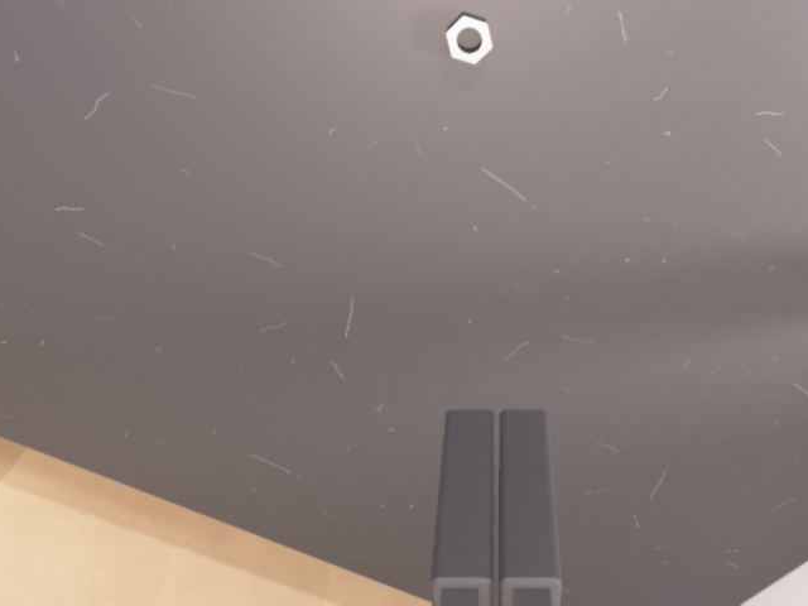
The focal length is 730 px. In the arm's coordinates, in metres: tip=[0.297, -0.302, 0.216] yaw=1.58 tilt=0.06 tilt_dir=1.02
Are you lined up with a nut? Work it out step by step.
Nut: pixel (463, 51)
Where the gripper would land: (471, 55)
Offset right in the image ~ -0.004 m
Offset up in the image ~ 0.001 m
Image right, in the arm's axes = (cos(yaw), sin(yaw)) = (cos(1.58), sin(1.58)) = (-0.009, 1.000)
Image up, in the arm's axes = (-sin(yaw), cos(yaw)) = (-1.000, -0.009)
Move = offset right * image right + offset up * image up = -0.004 * (-0.009, 1.000) + 0.001 * (-1.000, -0.009) = (-0.001, -0.004) m
Target = tip + move = (0.297, -0.302) + (-0.001, -0.004) = (0.296, -0.306) m
Distance to move = sqrt((-0.001)**2 + (-0.004)**2) = 0.004 m
Lined up (within 0.02 m)? 0.004 < 0.02, so yes
